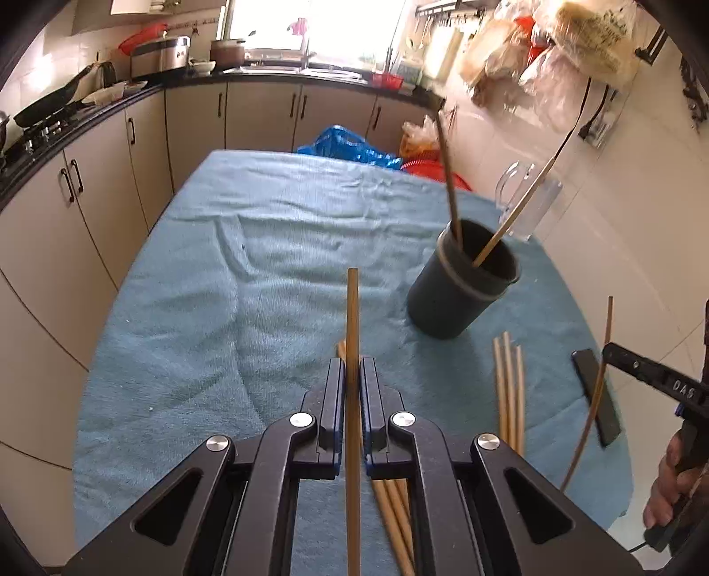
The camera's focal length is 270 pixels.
From the viewpoint of this shot, is the surface at <376, 441> under 28 millimetres away?
[1] Yes
[2] No
=> 2
is the black holder at <461, 292> closer than 300 millimetres to the camera
[1] No
[2] Yes
=> 2
Judging from the image, how far is the black holder at <461, 292> from the surface at <181, 440>?
[1] 70 millimetres
[2] 254 millimetres
[3] 134 millimetres
[4] 37 millimetres
=> 2
